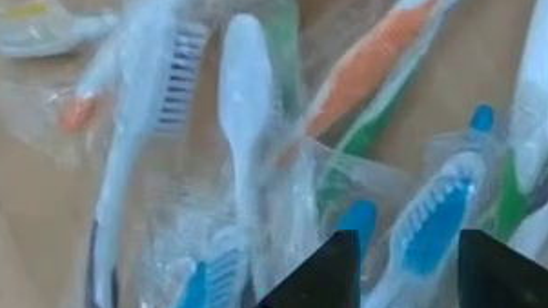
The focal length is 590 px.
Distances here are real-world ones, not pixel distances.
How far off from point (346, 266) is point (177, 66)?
0.323 feet

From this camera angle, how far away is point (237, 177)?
14.5 centimetres

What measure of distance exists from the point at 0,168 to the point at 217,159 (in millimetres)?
80

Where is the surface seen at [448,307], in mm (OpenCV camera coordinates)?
(48, 42, 157)

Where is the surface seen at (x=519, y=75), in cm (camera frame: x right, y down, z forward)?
(6.6, -2.1, 15.0)

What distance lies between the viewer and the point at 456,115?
0.17m

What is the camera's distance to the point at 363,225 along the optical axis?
0.17 m

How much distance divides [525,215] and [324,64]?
74mm

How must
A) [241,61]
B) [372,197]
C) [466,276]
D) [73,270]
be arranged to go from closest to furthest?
[466,276], [241,61], [372,197], [73,270]

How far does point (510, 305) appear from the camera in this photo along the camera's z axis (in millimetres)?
74

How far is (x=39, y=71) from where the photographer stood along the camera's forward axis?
210 millimetres

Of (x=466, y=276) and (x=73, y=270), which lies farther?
(x=73, y=270)

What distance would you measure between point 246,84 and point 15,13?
0.370 feet

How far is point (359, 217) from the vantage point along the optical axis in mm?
171

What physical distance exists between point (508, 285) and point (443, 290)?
8.3 centimetres

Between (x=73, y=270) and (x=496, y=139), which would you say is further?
(x=73, y=270)

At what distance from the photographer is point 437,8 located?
0.496 feet

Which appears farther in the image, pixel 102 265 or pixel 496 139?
pixel 102 265

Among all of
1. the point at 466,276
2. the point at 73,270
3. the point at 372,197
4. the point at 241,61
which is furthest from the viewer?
the point at 73,270

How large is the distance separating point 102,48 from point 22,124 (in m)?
0.04

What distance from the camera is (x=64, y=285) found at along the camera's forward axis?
203mm

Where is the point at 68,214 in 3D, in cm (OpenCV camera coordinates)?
(-6.7, 2.0, 20.4)

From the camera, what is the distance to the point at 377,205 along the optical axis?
0.17 metres
